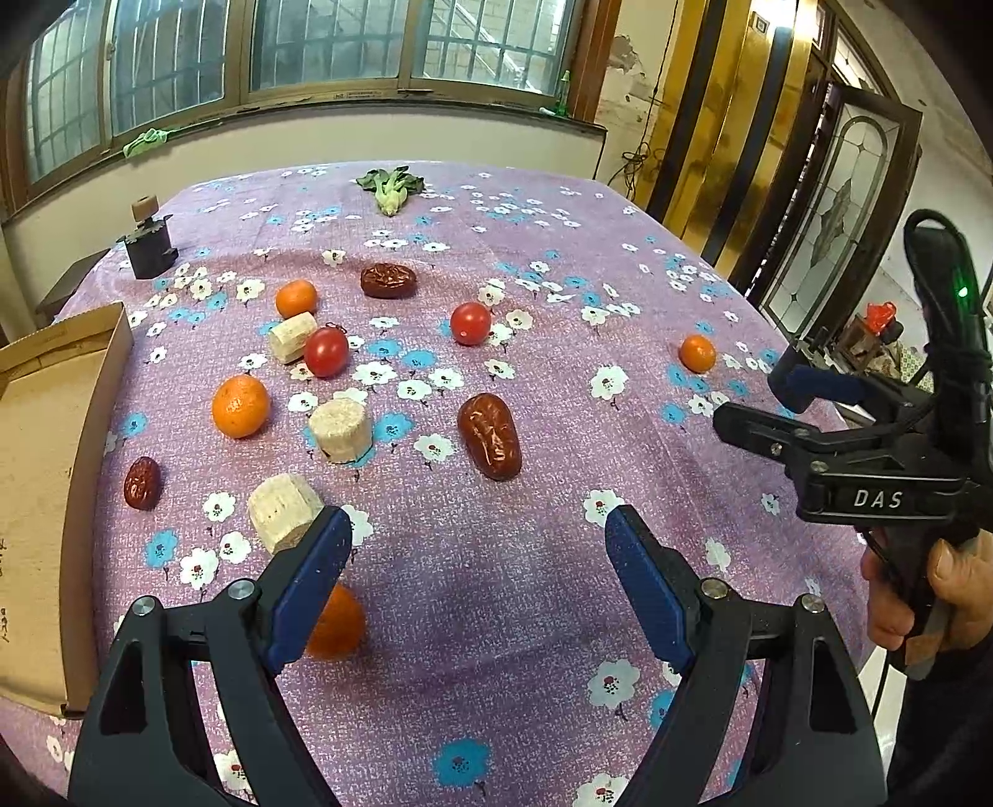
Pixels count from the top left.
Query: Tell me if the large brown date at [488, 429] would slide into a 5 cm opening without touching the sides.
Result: Yes
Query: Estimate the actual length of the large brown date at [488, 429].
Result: Roughly 4.6 cm.
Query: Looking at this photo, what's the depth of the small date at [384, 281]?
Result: Close to 28.2 cm.
